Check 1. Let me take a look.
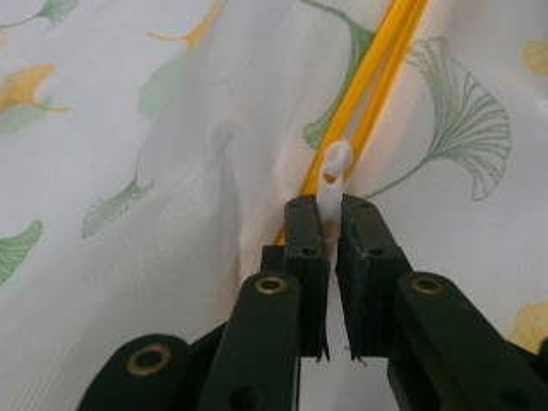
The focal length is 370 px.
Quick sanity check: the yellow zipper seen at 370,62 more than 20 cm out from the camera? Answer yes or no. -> No
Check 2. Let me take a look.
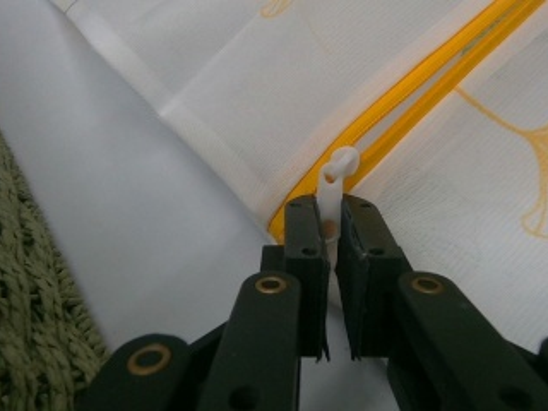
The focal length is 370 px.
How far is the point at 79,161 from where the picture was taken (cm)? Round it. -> Looks like 16 cm.
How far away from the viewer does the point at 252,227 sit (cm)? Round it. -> Its depth is about 13 cm.
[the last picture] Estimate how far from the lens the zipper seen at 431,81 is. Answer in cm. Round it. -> About 13 cm from the camera.
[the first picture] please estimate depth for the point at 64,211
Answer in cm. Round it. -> 18 cm, roughly.
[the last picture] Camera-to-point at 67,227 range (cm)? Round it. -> I'd estimate 15 cm.
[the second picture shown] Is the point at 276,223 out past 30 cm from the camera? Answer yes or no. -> No
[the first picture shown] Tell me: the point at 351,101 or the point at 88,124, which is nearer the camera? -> The point at 351,101, by the look of it.
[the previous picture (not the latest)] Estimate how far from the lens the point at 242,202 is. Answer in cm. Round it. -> That's 11 cm.
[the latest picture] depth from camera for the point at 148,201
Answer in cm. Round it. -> The camera is 14 cm from the point at 148,201.
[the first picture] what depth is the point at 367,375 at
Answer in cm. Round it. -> The depth is 10 cm.
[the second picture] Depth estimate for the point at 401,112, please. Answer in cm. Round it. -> I'd estimate 12 cm.
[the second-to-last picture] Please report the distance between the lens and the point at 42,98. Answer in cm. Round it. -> The camera is 23 cm from the point at 42,98.
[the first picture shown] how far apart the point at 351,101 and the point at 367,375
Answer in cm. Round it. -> Straight line: 7 cm.
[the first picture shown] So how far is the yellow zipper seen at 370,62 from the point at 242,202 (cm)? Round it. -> Somewhere around 5 cm.
